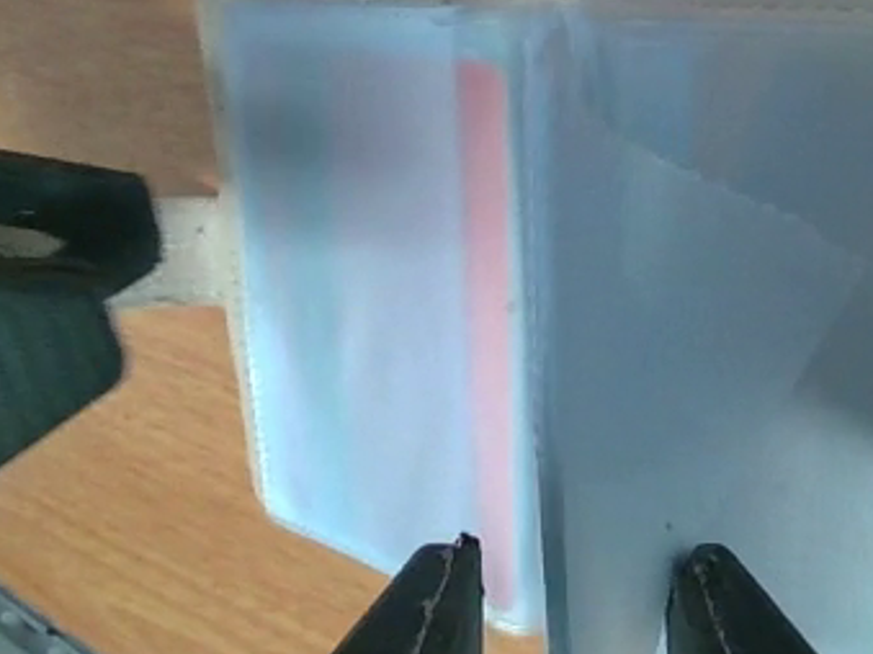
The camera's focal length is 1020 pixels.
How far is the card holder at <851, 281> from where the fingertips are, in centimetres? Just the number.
4.9
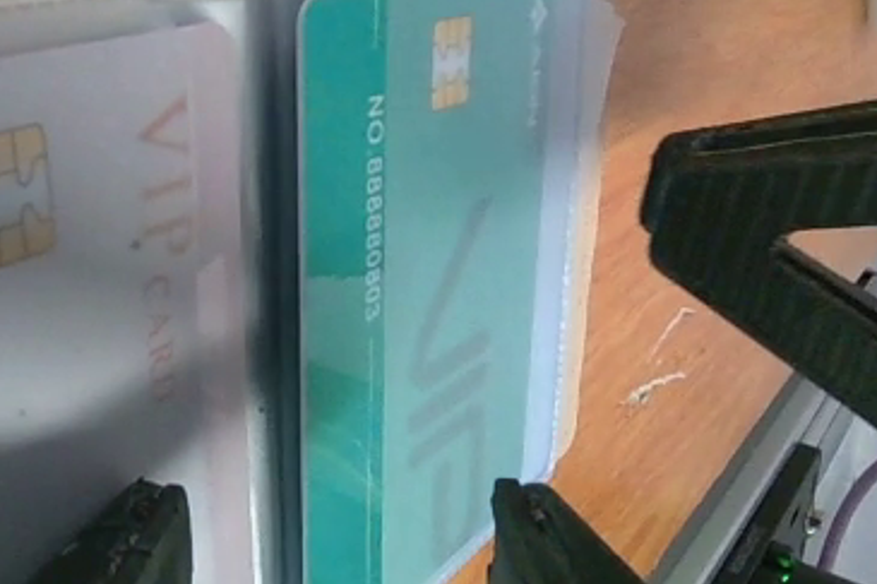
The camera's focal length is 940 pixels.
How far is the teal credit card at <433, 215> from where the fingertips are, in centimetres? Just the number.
4.1
